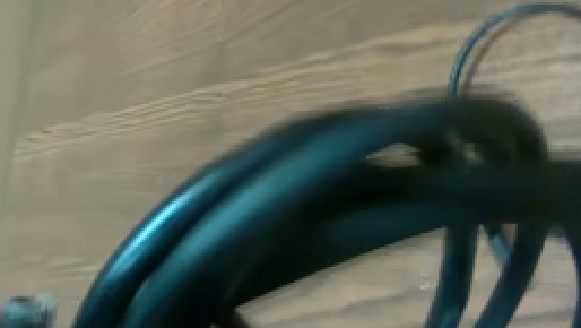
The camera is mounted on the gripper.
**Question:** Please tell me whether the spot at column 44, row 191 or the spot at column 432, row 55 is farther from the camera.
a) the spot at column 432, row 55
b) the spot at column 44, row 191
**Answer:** b) the spot at column 44, row 191

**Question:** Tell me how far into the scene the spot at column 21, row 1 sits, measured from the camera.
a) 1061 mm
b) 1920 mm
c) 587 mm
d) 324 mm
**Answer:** a) 1061 mm

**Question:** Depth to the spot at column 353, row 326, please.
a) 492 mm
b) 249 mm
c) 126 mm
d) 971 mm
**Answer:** a) 492 mm

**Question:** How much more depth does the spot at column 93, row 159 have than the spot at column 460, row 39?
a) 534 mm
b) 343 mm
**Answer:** b) 343 mm

